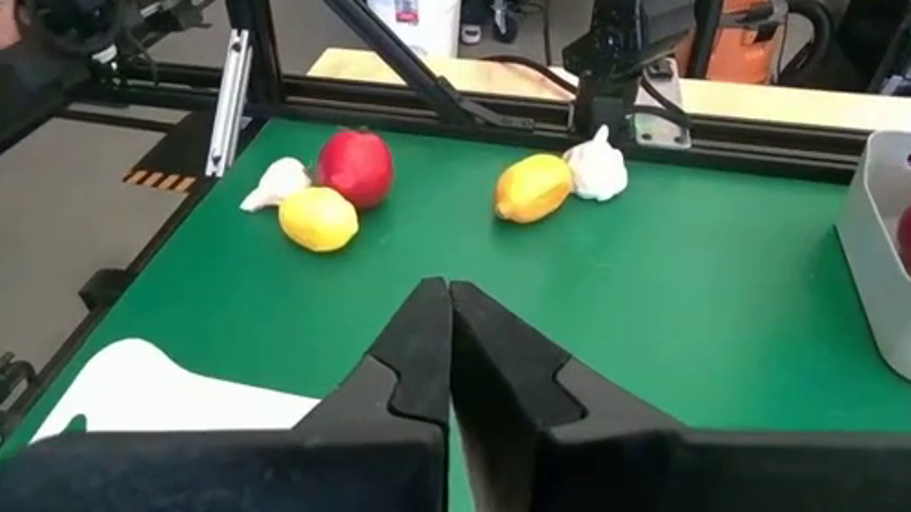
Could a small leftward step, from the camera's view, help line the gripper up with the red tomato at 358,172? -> yes
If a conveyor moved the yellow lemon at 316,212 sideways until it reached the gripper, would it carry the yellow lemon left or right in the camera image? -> right
